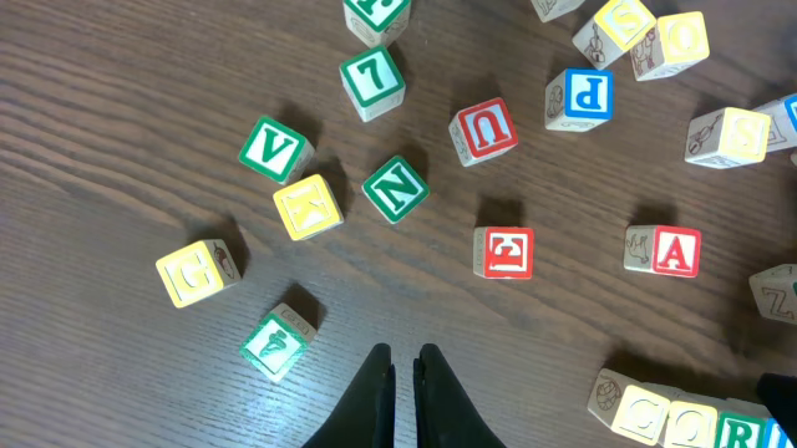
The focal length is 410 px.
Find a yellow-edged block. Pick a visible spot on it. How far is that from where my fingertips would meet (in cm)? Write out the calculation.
Where the fingertips would meet: at (397, 367), depth ≈ 9.5 cm
Yellow-edged block: at (308, 209), depth ≈ 23.2 cm
Forward = object depth - fingertip depth = 23.2 - 9.5 = 13.7 cm
Right of the fingertips ≈ -5.2 cm
Down from the fingertips ≈ -4.2 cm
Distance = √(forward² + right² + down²) = √(13.7² + (-5.2)² + (-4.2)²) = 15.2 cm
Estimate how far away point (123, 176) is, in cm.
25.7
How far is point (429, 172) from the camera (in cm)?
26.7
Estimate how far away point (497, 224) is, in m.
0.268
